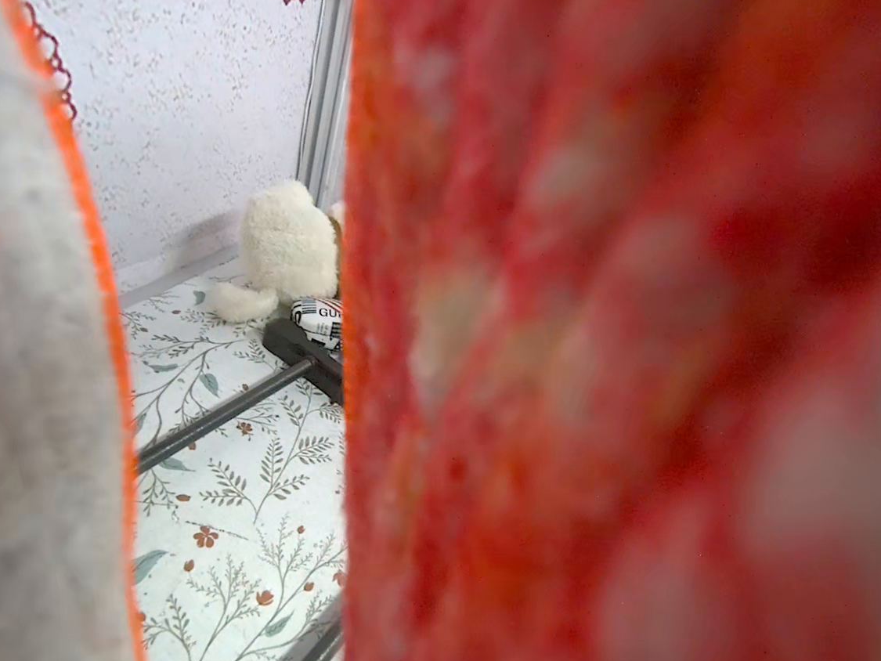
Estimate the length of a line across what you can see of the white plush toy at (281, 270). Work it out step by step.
Actual size ~ 13.6 cm
Endpoints: (261, 317), (312, 201)
Apparent size = sqrt((312 - 261)**2 + (317 - 201)**2) = 127 px
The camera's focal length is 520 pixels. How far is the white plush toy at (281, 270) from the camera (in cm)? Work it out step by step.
Distance from the camera = focal length * actual size / apparent size = 520 * 13.6 / 127 = 55.7 cm
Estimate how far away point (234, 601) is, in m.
0.34
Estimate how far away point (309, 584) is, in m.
0.36
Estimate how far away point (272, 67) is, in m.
0.57
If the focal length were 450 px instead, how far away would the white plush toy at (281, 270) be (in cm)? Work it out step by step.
Distance from the camera = focal length * actual size / apparent size = 450 * 13.6 / 127 = 48.2 cm
